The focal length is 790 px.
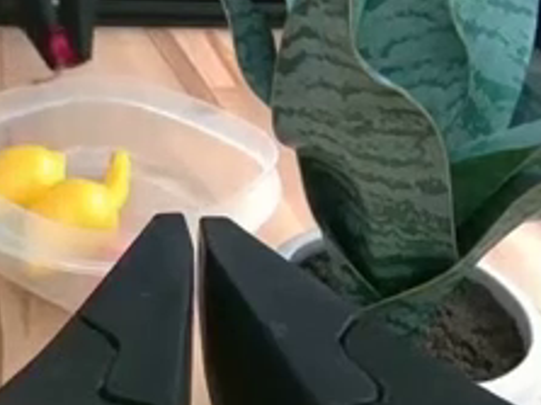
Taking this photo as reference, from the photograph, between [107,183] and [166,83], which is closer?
[107,183]

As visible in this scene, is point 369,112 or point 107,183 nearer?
point 369,112

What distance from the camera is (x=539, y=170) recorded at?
247 millimetres

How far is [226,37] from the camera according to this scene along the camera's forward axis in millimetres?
751

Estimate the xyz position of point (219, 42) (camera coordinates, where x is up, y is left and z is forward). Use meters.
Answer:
(0.150, 0.049, 0.734)

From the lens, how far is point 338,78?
7.93 inches

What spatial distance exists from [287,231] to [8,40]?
1.149ft

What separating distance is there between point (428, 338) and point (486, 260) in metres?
0.190

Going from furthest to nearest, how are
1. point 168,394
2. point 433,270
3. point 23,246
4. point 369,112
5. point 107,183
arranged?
1. point 107,183
2. point 23,246
3. point 433,270
4. point 369,112
5. point 168,394

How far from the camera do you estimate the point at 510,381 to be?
0.878 feet

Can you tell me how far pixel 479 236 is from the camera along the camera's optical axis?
0.250 metres

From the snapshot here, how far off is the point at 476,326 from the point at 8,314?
20.1 cm

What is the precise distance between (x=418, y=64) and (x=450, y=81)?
0.039 feet

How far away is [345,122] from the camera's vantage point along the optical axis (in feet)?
0.704

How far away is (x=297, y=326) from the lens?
76 mm

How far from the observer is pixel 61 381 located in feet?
0.205

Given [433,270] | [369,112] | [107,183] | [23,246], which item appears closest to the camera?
[369,112]

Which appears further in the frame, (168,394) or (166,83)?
(166,83)

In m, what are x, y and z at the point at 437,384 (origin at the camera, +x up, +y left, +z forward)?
(-0.014, -0.013, 0.068)

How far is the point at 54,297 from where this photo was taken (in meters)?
0.363

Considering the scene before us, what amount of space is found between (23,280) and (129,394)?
0.318m

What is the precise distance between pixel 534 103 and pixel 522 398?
3.88 inches

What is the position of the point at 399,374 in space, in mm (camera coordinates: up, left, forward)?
(-14, -10, 69)
